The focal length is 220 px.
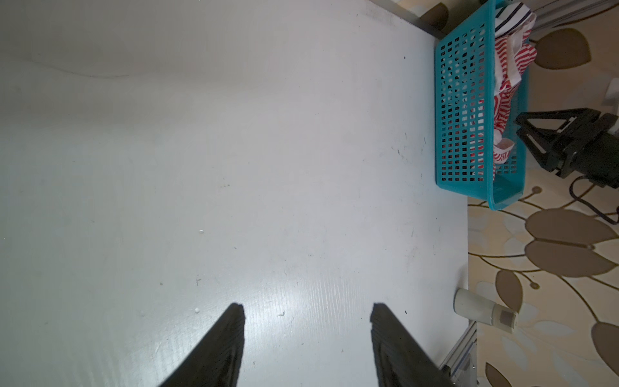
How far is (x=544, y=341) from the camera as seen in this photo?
0.551 m

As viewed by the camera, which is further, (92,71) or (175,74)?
(175,74)

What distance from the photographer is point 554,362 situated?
542 mm

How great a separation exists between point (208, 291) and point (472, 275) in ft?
2.502

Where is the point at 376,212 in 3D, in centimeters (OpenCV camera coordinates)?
(11.0, 3.0, 35.3)

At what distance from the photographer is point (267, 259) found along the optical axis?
0.794 feet

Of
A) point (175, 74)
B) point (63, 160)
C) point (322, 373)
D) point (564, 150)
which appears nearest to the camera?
point (63, 160)

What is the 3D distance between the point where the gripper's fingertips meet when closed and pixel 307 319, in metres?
0.210

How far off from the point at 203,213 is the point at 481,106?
18.24 inches

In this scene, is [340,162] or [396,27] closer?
[340,162]

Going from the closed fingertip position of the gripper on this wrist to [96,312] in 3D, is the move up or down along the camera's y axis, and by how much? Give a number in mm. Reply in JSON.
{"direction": "down", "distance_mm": 33}

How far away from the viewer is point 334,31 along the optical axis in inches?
11.22

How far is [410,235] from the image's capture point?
1.377 ft

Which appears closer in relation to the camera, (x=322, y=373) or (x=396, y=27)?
(x=322, y=373)

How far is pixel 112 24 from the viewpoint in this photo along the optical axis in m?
0.161

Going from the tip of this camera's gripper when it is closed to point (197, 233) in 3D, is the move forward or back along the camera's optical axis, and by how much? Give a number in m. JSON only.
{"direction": "forward", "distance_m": 0.105}

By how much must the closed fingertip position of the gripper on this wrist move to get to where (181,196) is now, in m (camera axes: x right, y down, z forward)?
(-0.112, -0.048, 0.097)

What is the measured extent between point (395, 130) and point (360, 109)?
0.090 meters

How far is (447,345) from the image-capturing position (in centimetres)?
53.9

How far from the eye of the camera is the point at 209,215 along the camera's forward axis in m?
0.205

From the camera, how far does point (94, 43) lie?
0.511 ft

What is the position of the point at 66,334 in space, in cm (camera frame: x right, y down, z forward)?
(-17.3, 9.5, 15.4)

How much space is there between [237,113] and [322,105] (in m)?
0.113

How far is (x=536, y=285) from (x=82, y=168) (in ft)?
2.871

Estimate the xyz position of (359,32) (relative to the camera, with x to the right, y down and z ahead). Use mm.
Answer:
(73, -218, 312)

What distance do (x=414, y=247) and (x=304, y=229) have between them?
10.73 inches

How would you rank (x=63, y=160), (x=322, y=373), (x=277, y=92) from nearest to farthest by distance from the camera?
(x=63, y=160) → (x=277, y=92) → (x=322, y=373)
